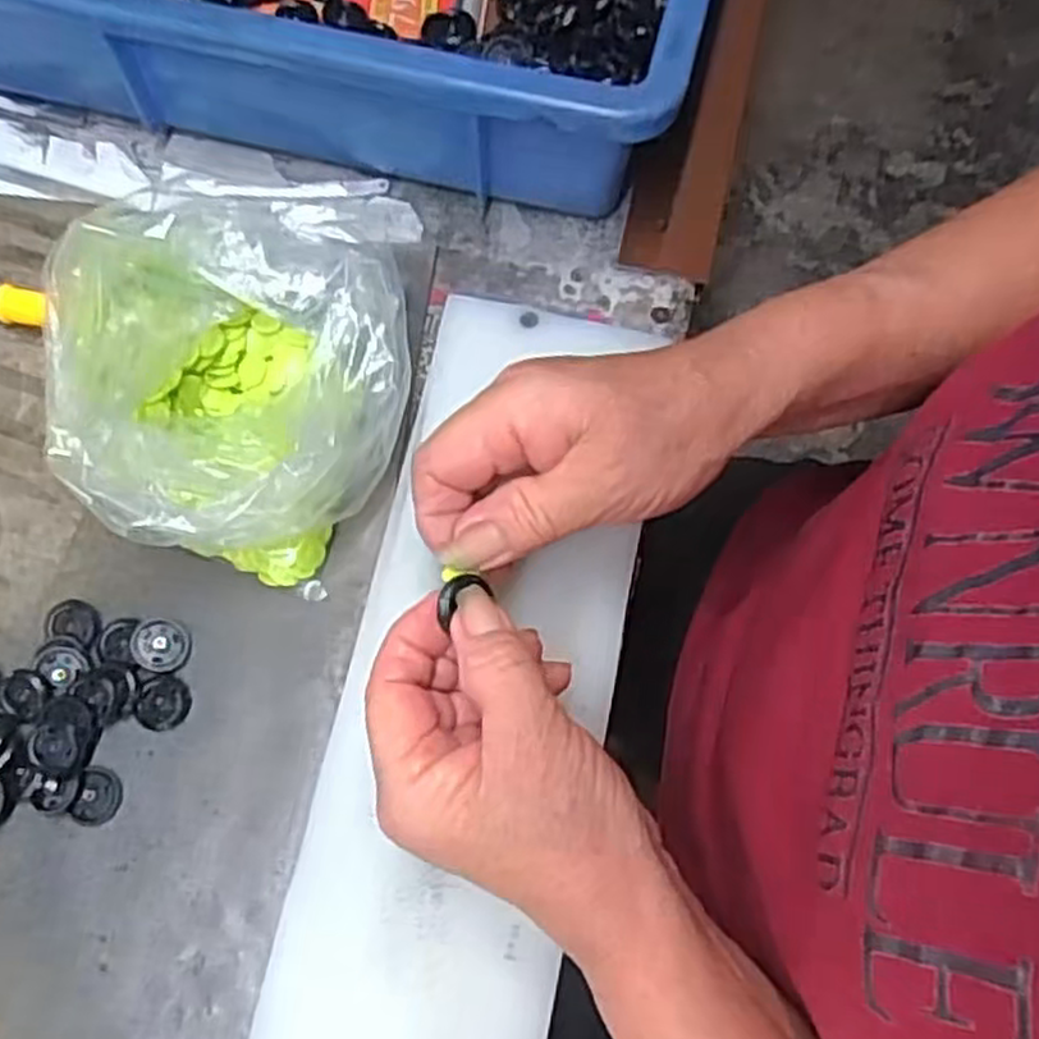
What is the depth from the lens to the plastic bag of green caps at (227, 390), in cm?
34.1
